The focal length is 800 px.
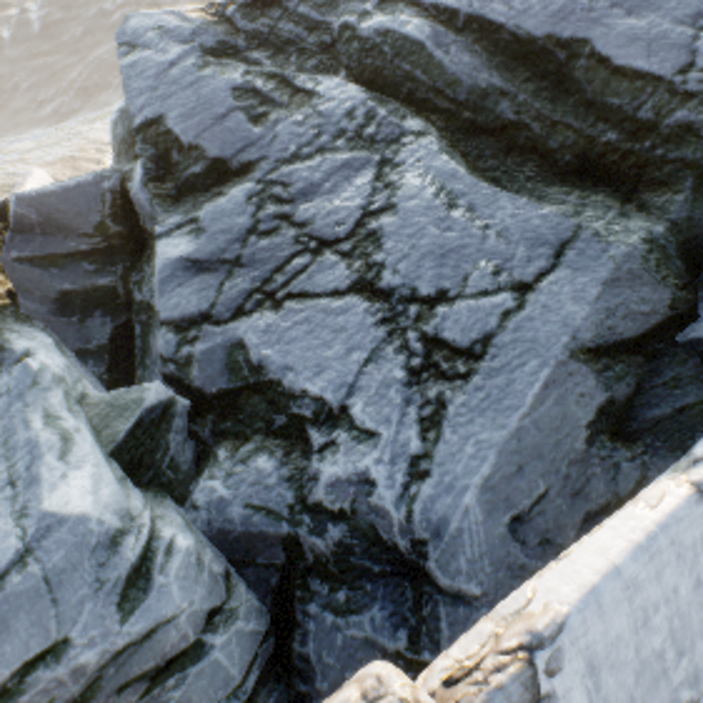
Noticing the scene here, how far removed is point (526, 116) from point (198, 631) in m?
7.23

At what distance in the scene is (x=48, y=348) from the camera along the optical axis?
42.7 feet

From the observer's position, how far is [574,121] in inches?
401

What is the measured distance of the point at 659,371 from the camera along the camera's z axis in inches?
351

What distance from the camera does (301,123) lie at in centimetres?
1129

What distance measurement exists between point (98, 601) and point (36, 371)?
11.1 ft

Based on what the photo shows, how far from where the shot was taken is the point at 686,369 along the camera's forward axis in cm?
898

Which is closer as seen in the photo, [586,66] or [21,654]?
[21,654]

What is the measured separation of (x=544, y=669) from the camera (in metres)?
4.93

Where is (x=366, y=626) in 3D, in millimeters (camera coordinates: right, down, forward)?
(192, 2592, 8589)

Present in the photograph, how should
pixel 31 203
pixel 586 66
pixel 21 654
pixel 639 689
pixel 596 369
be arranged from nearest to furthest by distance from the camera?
pixel 639 689 < pixel 21 654 < pixel 596 369 < pixel 586 66 < pixel 31 203

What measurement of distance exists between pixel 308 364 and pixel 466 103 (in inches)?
179

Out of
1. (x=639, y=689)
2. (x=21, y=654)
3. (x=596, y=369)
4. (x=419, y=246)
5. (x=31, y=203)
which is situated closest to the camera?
(x=639, y=689)

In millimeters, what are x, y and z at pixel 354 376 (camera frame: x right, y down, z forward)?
(56, 182, 8684)

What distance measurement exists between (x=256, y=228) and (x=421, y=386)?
3.54 m

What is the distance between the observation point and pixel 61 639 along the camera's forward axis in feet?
24.9

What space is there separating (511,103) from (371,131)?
6.51ft

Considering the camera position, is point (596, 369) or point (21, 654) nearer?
point (21, 654)

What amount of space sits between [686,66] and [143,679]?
8.81 meters

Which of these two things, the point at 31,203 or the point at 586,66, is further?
the point at 31,203

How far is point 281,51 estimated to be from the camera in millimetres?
12942

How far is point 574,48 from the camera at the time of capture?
10158mm

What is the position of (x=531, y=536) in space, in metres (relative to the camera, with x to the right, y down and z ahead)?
(1.72, 1.65, 7.89)
